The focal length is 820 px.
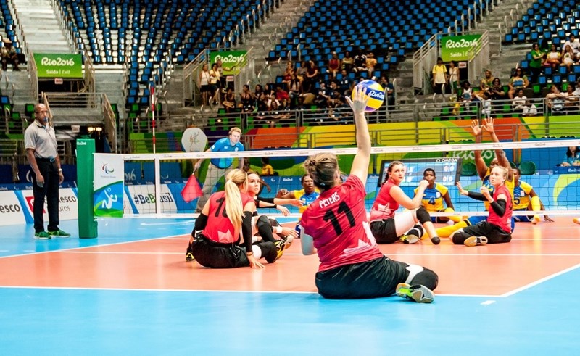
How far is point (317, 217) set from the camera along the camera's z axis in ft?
19.3

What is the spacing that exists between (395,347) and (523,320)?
1134 mm

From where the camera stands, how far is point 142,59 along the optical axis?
98.7 ft

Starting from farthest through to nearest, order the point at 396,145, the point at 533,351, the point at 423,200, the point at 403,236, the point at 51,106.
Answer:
the point at 51,106
the point at 396,145
the point at 423,200
the point at 403,236
the point at 533,351

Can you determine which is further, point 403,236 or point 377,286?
point 403,236

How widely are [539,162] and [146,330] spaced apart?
16236 millimetres

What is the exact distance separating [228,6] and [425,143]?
560 inches

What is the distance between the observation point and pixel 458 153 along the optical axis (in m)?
20.1

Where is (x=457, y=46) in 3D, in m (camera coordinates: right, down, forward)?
(5.14, -4.04, 25.11)

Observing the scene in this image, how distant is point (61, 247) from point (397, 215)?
5.01 metres

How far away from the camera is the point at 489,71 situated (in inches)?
909

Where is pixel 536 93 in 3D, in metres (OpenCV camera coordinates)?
(6.70, -2.29, 22.33)

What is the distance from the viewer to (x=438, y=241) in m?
10.5

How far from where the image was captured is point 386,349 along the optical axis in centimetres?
428

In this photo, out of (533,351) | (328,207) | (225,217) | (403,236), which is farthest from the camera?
(403,236)

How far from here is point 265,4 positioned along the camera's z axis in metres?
32.4

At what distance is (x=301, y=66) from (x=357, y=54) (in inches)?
76.4

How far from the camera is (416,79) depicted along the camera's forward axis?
25.9 m

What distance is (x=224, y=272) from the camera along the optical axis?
8.02 meters

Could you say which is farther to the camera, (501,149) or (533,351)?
(501,149)

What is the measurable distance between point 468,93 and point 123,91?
40.0ft

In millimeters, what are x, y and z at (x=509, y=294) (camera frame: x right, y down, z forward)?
(1642, 868, 6141)

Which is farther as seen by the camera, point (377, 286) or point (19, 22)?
point (19, 22)
